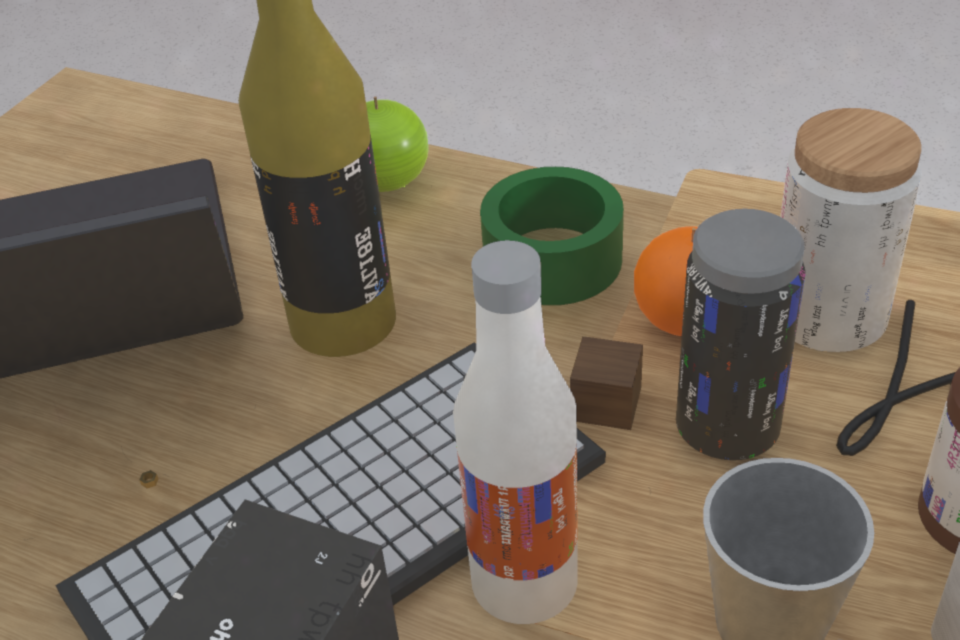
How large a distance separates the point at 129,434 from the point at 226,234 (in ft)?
0.651

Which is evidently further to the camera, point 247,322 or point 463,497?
point 247,322

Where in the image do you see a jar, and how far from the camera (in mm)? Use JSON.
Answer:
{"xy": [738, 332], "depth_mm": 657}

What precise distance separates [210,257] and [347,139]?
11.2cm

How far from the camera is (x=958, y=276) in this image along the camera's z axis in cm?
84.7

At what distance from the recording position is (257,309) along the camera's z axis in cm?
86.7

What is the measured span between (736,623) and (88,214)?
0.601 metres

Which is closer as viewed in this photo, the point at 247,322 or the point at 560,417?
the point at 560,417

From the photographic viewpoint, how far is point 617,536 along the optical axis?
2.287 feet

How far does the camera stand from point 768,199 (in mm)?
925

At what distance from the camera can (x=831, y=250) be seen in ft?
2.419

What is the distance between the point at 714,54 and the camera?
230.0 cm

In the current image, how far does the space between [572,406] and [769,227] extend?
0.168m

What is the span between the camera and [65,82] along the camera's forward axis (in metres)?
1.125

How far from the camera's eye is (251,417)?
0.787 meters

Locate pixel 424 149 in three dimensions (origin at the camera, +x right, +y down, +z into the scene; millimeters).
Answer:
(-43, -133, 941)

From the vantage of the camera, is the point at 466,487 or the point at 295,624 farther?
the point at 466,487

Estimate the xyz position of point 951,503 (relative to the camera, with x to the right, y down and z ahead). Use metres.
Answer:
(0.257, 0.100, 0.656)
